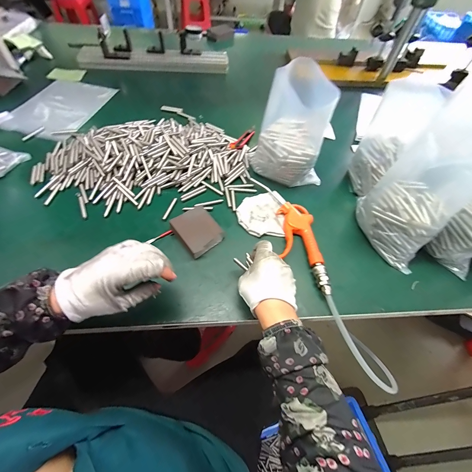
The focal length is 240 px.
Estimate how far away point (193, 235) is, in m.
0.426
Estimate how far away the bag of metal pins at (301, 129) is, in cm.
47.0
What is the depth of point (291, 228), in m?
0.449
